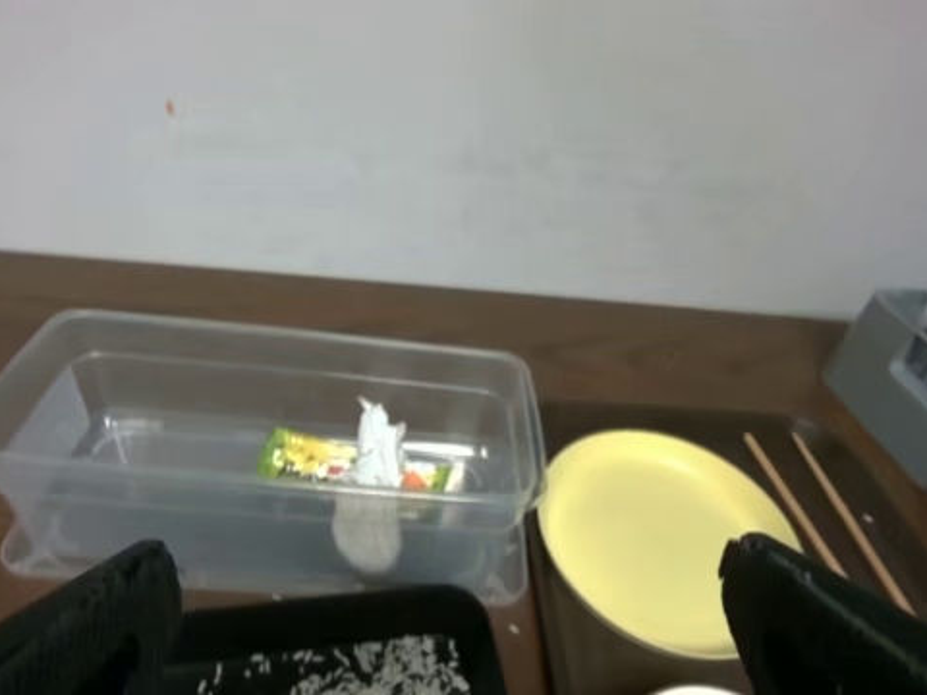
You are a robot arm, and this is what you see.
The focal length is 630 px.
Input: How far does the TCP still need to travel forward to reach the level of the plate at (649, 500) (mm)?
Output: Looks like 303 mm.
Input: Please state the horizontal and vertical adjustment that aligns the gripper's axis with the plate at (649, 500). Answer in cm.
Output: Move 15.3 cm to the right and 23.8 cm down.
